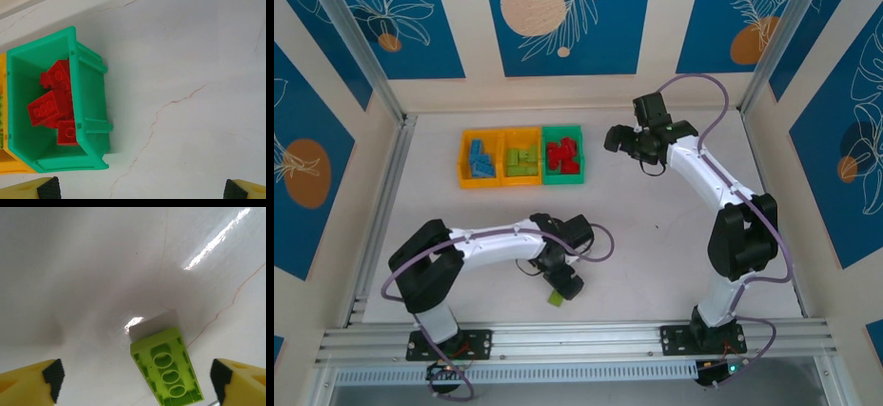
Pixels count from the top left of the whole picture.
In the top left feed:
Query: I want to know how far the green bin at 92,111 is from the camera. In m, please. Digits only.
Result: 0.254
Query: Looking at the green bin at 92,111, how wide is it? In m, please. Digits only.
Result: 0.131
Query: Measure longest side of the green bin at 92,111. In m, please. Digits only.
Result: 0.186
